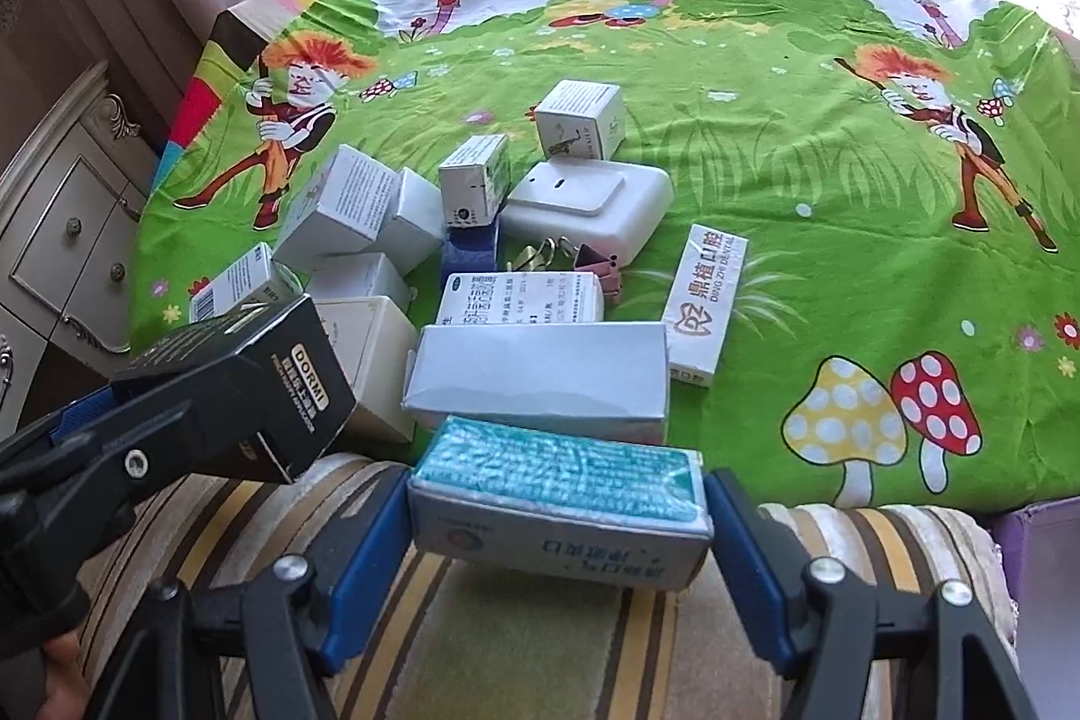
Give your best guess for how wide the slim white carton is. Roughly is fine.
Approximately 29 millimeters
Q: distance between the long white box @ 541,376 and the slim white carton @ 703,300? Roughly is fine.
Approximately 97 millimeters
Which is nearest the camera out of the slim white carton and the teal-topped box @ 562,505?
The teal-topped box
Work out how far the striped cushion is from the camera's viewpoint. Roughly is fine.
Approximately 95 millimeters
